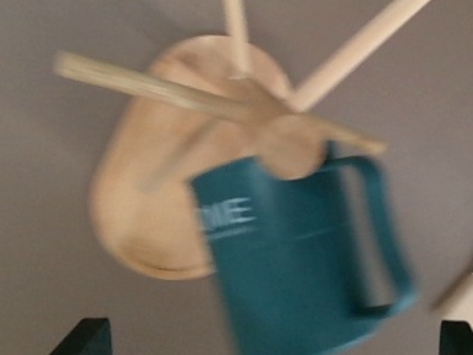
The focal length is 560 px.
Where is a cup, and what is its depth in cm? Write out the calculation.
Position in the image: (281, 237)
Opposite edges: (217, 276), (392, 226)
Apparent size = √((392 - 217)² + (276 - 226)²) = 182 px
Actual size ≈ 8.7 cm
Distance from the camera = focal length × actual size / apparent size = 560 × 8.7 / 182 = 26.8 cm
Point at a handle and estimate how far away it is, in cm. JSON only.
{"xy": [358, 163], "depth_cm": 25.8}
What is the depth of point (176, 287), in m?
0.508
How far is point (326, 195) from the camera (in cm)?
25.9
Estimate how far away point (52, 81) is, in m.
0.450
